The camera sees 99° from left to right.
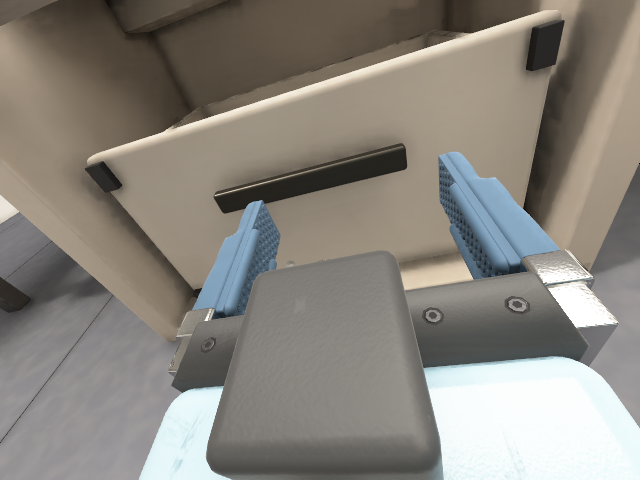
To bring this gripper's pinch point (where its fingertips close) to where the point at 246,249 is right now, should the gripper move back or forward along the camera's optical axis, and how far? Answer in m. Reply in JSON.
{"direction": "back", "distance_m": 0.029}

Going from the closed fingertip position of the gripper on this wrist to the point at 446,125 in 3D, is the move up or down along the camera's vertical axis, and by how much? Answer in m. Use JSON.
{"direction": "up", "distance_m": 0.159}

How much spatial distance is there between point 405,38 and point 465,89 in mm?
532

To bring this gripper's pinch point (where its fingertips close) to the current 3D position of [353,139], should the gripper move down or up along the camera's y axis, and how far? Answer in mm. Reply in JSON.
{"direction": "up", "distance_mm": 142}

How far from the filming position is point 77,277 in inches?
43.57

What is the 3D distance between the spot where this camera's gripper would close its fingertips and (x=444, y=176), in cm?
5.0

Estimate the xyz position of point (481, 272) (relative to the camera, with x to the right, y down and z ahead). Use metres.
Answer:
(0.062, 0.013, 0.106)

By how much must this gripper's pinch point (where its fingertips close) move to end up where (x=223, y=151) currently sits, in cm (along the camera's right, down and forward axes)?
(-18.1, -12.8, 31.3)

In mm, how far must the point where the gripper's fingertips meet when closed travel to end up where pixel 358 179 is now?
294

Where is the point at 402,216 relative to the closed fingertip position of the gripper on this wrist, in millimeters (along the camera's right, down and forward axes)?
(146, -24, 390)

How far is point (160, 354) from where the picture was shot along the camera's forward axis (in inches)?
26.73

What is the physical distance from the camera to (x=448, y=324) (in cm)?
6.2

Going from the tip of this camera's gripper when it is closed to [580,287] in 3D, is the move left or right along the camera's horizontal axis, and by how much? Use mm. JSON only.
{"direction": "right", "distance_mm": 49}

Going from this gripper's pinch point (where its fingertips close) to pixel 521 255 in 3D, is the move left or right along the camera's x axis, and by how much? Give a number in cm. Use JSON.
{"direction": "right", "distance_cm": 4.2}

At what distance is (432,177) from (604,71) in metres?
0.237

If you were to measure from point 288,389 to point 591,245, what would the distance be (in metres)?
0.651

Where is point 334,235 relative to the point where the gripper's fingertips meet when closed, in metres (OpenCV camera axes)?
(0.014, 0.013, 0.422)

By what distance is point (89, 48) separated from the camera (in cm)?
58.5

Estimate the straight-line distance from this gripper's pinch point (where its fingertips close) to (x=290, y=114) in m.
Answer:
0.330

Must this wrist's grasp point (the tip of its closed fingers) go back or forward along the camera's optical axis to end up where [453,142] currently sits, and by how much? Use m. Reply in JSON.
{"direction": "forward", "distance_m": 0.297}
